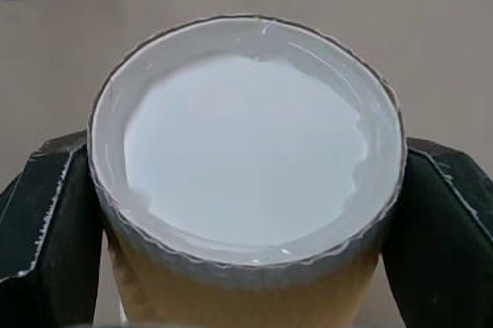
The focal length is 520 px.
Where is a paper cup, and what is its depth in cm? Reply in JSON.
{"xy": [247, 145], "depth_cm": 8.7}
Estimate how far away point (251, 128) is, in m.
0.09
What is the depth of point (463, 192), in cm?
7.0
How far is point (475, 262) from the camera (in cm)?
6.4
